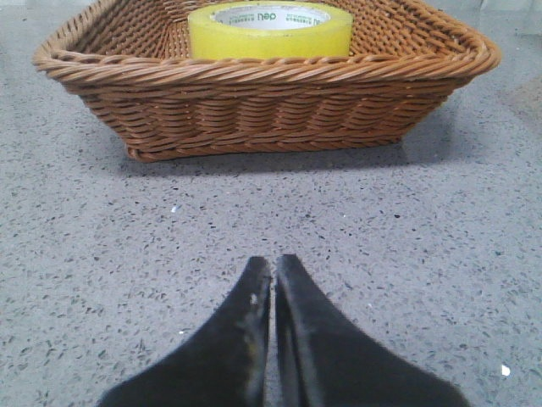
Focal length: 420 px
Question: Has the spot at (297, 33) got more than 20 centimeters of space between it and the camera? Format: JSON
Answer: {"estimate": true}

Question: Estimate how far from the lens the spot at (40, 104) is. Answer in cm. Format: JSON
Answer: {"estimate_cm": 32.0}

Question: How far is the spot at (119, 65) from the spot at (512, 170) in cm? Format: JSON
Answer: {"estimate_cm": 22.5}

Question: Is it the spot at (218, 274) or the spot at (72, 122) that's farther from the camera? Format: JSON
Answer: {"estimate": "spot at (72, 122)"}

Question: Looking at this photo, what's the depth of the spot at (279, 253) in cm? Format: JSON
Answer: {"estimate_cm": 19.0}

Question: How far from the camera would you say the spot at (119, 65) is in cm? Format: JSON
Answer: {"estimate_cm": 19.0}

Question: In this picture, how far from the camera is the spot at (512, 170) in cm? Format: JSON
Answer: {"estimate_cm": 25.1}

